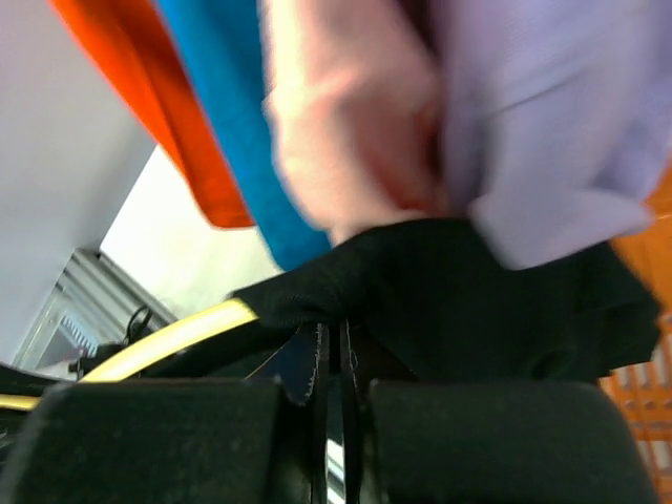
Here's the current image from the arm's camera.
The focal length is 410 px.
Between the point located at 473,306 and the surface at 35,399, how far is it in cm?
19.6 cm
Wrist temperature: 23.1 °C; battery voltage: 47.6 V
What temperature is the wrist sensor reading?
23.1 °C
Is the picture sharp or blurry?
Somewhat blurry, especially up close
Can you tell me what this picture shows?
A close-up, tilted view of colourful fabric hanging above a dark gripper, with black cloth and a yellow strip in front of it and an orange slotted surface to the right.
the depth at the point located at 473,306 in cm?
15.9 cm
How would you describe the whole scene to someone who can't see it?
Pieces of cloth in orange-red, blue, pink and lavender hang down from the top of the view, with black fabric below them. A dark two-part gripper fills the bottom edge, and a pale yellow strip reaches in from the left. Behind them are a grey and white background, some metal framing on the left and an orange surface with slots on the right.
